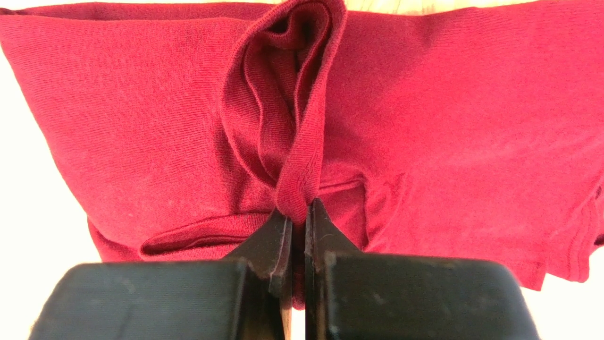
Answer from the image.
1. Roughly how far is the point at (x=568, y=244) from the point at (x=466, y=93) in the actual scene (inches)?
7.8 inches
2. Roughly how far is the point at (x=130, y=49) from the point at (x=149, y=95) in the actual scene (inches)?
0.9 inches
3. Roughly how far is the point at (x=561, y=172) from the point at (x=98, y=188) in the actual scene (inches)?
12.7 inches
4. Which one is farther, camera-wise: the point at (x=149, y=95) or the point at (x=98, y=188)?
the point at (x=98, y=188)
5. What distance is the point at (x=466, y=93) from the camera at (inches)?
7.2 inches
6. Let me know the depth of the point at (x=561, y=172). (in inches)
9.1 inches
